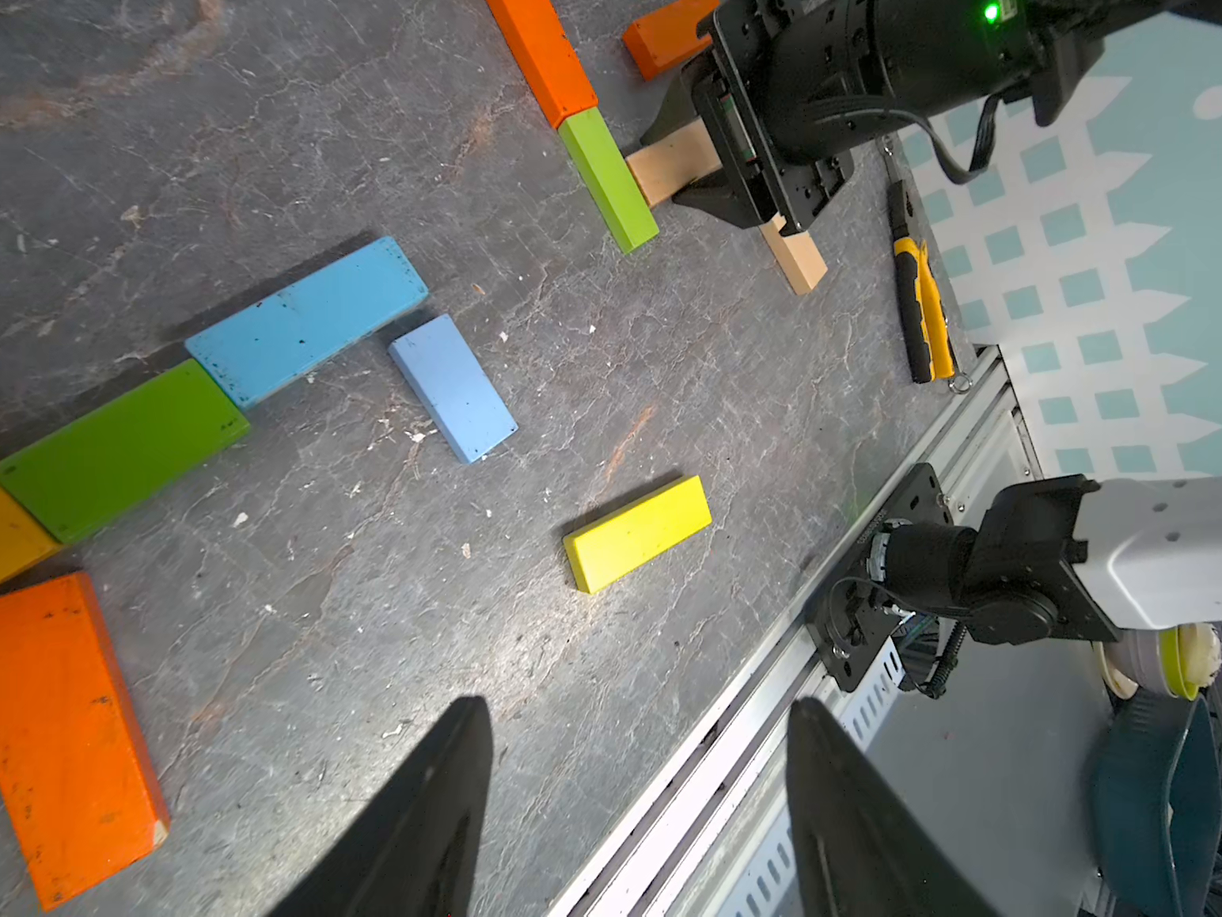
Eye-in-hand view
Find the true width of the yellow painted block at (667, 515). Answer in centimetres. 3.0 centimetres
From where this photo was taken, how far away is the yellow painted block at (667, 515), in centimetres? 29.7 centimetres
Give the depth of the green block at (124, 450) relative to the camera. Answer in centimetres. 17.8 centimetres
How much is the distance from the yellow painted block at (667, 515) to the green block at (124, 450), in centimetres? 22.8 centimetres
